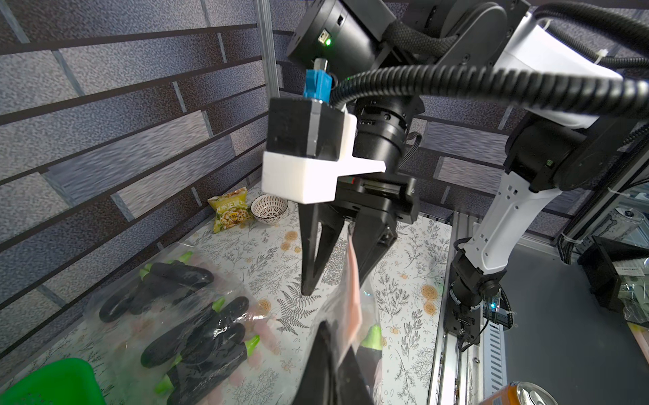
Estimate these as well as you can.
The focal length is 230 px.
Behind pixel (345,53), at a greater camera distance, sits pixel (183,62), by 0.425 metres.
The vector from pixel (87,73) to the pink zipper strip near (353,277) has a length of 0.638 metres.
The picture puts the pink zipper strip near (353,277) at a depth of 0.088 metres.
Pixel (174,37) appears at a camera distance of 0.552 metres.
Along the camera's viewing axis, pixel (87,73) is 0.436 metres out.
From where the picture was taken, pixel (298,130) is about 0.094 metres away.
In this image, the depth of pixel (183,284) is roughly 0.524 metres.
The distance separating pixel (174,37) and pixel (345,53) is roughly 0.613 metres.
